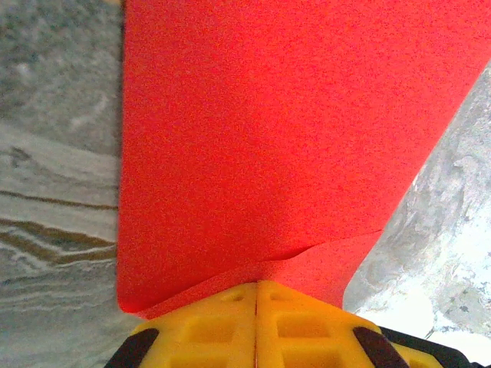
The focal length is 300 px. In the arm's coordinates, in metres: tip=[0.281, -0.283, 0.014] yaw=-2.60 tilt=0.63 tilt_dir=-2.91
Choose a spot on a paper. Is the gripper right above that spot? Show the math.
Paper: at (261, 138)
Spot straight below the gripper: (251, 294)
Gap right in the image ≈ 0.002 m
Gap up in the image ≈ 0.055 m
Image right, in the arm's axes = (cos(yaw), sin(yaw)) = (cos(-2.60), sin(-2.60)) = (-0.857, -0.516)
Image up, in the arm's axes = (-sin(yaw), cos(yaw)) = (0.516, -0.857)
Move = gap right × image right + gap up × image up = 0.002 × (-0.857, -0.516) + 0.055 × (0.516, -0.857) = (0.027, -0.048) m
Target = tip + move = (0.281, -0.283) + (0.027, -0.048) = (0.308, -0.331) m
Length of the move = √(0.027² + (-0.048)²) = 0.055 m
Lined up (within 0.02 m)? 0.055 ≥ 0.02, so no
